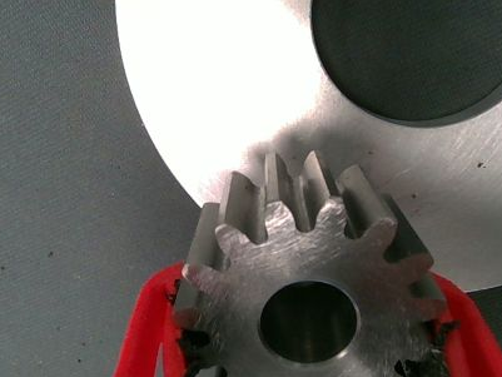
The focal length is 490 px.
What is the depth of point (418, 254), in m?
0.072
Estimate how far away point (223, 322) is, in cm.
7.5
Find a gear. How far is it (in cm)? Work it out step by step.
Location: (322, 277)
Endpoints: (210, 341), (416, 236)
Size in the image = sqrt((416 - 210)^2 + (341 - 236)^2) = 231 px
Physical size ≈ 3.6 cm
Depth = focal length * physical size / size in the image = 490 * 3.6 / 231 = 7.6 cm
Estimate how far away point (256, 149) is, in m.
0.114
